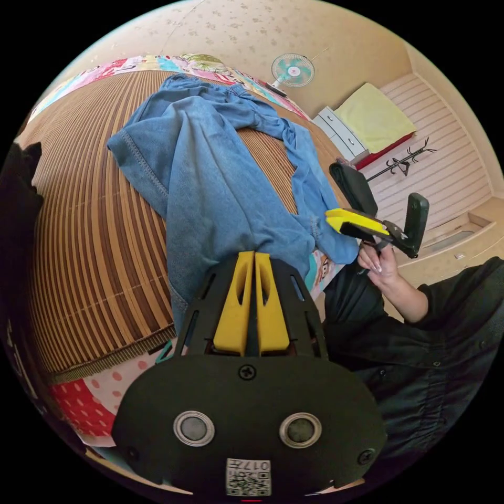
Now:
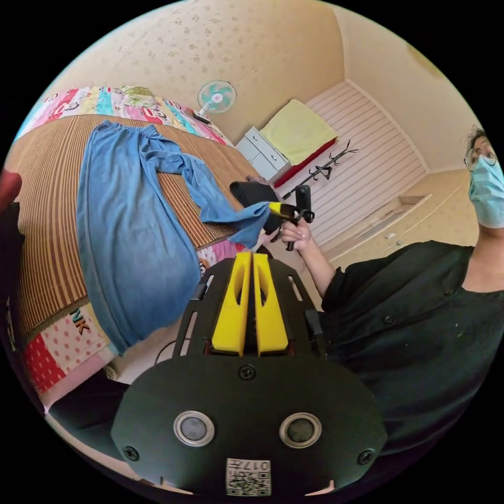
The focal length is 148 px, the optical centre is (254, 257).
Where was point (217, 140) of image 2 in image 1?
[299, 114]
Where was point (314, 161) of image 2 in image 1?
[391, 152]
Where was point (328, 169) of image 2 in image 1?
[406, 165]
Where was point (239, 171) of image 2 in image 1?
[328, 151]
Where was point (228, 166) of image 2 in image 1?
[318, 143]
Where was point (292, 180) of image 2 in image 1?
[368, 168]
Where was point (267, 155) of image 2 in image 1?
[344, 138]
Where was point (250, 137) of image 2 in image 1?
[325, 116]
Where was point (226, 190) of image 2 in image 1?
[326, 170]
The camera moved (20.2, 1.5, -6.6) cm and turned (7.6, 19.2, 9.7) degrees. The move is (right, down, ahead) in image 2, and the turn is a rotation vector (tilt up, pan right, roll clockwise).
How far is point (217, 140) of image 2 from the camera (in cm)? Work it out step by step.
Same point in image 1: (299, 114)
Lens distortion: too large to triangulate
Depth by eye ≈ 106.1 cm
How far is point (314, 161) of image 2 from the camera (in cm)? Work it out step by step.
Same point in image 1: (391, 152)
Lens distortion: too large to triangulate
Depth by eye ≈ 216.1 cm
